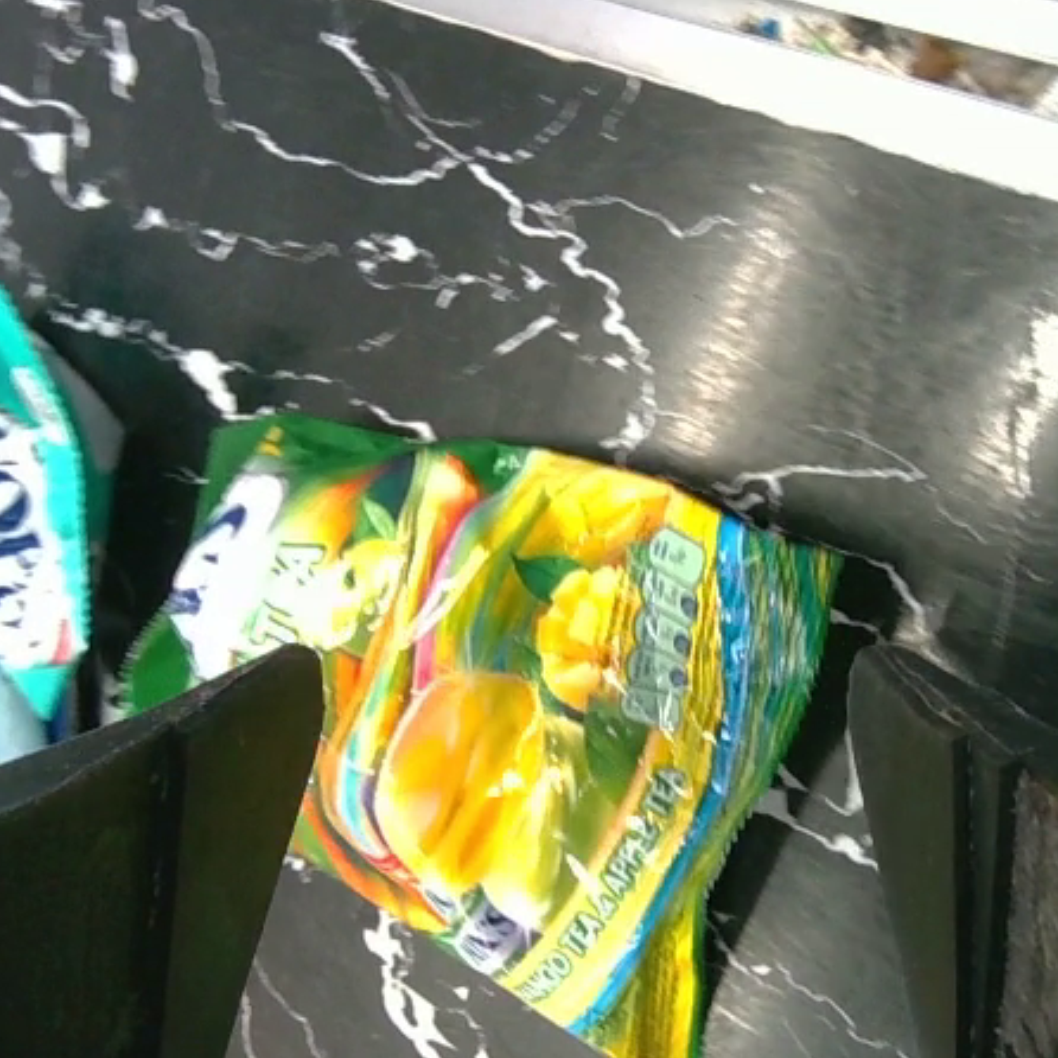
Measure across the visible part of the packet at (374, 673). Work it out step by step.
True span ≈ 13.1 cm
Edges: (172, 596), (744, 814)
Span in pixels = √((744 − 172)² + (814 − 596)²) = 612 px
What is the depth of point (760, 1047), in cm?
20.2
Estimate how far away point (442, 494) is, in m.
0.184
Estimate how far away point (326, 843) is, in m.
0.209
